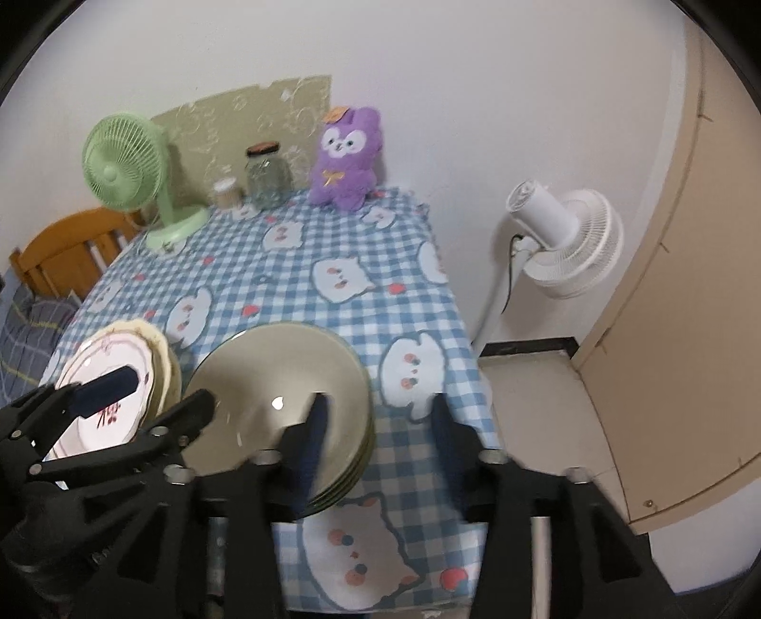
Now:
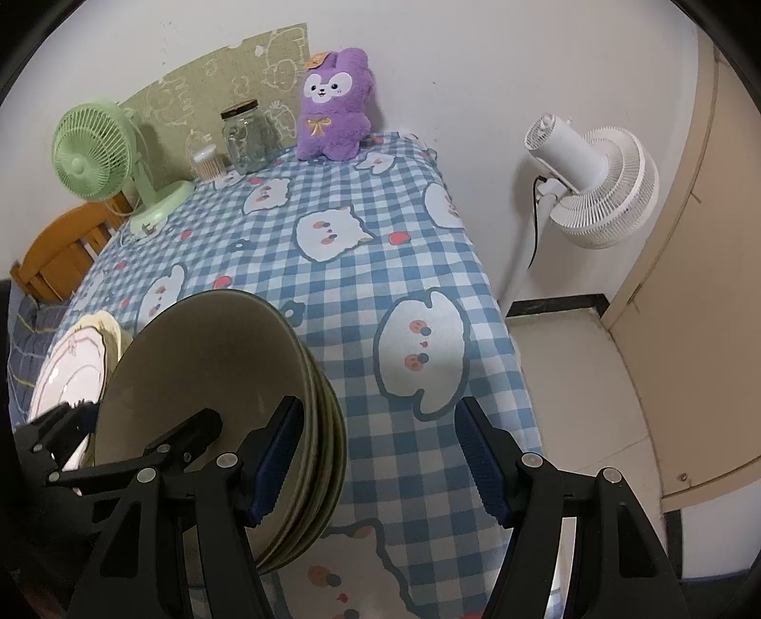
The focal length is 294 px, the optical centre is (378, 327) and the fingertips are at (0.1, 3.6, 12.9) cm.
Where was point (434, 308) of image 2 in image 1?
[422, 345]
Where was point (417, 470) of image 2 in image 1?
[409, 458]
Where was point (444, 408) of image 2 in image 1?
[428, 416]
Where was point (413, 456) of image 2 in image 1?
[406, 448]
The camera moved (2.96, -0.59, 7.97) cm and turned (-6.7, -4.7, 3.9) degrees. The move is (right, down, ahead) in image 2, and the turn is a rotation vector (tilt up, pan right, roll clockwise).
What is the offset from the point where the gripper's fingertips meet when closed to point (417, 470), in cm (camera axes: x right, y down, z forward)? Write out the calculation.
In image 1: (409, 458)
Lens distortion: small
With the camera's turn undone = (409, 458) rotated by (6.7, 4.7, -3.9) degrees = (439, 417)
Parallax in y = 417 - 470 = -53 px
Pixels from centre = 417 - 327 = 90 px
Depth = (focal length · move down - pixels from centre · move ahead) / parallax = (294 · (-0.59) - 90 · 7.97) / (-53) = (-173.46 - 717.3) / (-53) = -890.76 / (-53) = 16.8 cm
Right of the camera ≈ 2.5 cm
Down from the camera ≈ 9.0 cm
Offset = (right, down, depth) - fingertips = (2.5, 9.0, 16.8) - (0.1, 3.6, 12.9) = (2.4, 5.4, 3.9) cm
Would the fingertips close on that exact spot? no
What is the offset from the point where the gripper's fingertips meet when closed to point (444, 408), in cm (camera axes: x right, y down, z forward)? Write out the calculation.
In image 1: (428, 416)
Lens distortion: small
With the camera's turn undone = (428, 416) rotated by (6.7, 4.7, -3.9) degrees = (456, 377)
Parallax in y = 377 - 408 = -31 px
Pixels from centre = 377 - 327 = 50 px
Depth = (focal length · move down - pixels from centre · move ahead) / parallax = (294 · (-0.59) - 50 · 7.97) / (-31) = (-173.46 - 398.5) / (-31) = -571.96 / (-31) = 18.5 cm
Right of the camera ≈ 4.4 cm
Down from the camera ≈ 5.3 cm
Offset = (right, down, depth) - fingertips = (4.4, 5.3, 18.5) - (0.1, 3.6, 12.9) = (4.3, 1.7, 5.6) cm
Would the fingertips close on that exact spot? no
